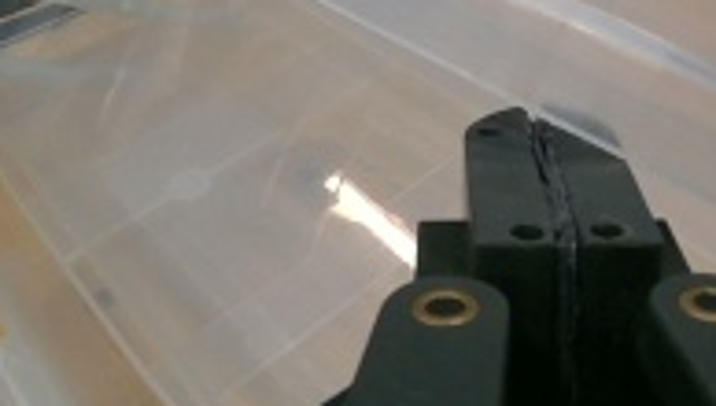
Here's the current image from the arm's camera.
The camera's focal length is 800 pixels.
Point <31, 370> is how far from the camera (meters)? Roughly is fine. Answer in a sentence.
Point <31, 370> sits 0.25 meters from the camera.

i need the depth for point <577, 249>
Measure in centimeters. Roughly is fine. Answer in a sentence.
In this image, the depth of point <577, 249> is roughly 8 centimeters.

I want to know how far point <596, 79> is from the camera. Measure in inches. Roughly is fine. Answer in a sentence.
Point <596, 79> lies at roughly 4 inches from the camera.

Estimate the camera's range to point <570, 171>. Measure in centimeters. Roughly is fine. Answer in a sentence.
Point <570, 171> has a depth from the camera of 9 centimeters.

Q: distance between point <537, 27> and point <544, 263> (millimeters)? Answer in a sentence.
The 3D distance between point <537, 27> and point <544, 263> comes to 43 millimeters.

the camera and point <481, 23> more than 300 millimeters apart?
no

